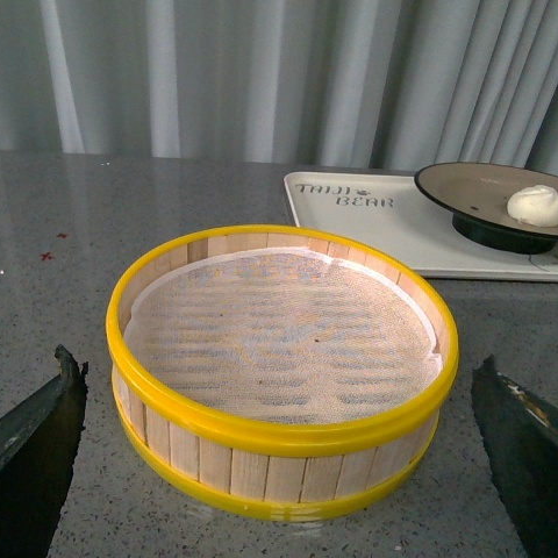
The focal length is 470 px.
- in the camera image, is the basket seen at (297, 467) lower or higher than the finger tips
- In the camera image, the basket seen at (297, 467) appears lower than the finger tips.
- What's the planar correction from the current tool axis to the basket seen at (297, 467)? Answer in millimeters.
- Shift 21 mm right and 112 mm down.
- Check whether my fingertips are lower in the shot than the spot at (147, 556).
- No.
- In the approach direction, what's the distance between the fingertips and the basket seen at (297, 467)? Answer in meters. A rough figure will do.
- 0.07 m forward.
